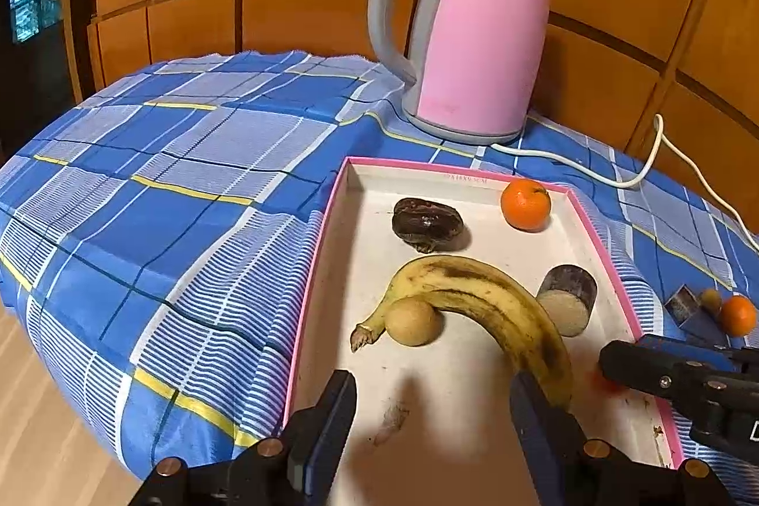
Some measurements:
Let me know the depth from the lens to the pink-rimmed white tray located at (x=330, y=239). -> It's roughly 20.9 cm from the lens.
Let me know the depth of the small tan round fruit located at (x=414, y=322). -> It's roughly 17.6 cm from the lens.
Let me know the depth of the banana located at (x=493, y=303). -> It's roughly 19.0 cm from the lens.
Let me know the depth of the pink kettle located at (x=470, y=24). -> It's roughly 26.2 cm from the lens.
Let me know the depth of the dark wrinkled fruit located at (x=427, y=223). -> It's roughly 21.4 cm from the lens.
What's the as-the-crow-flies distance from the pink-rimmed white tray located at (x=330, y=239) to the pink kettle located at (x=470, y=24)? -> Close to 23.7 cm.
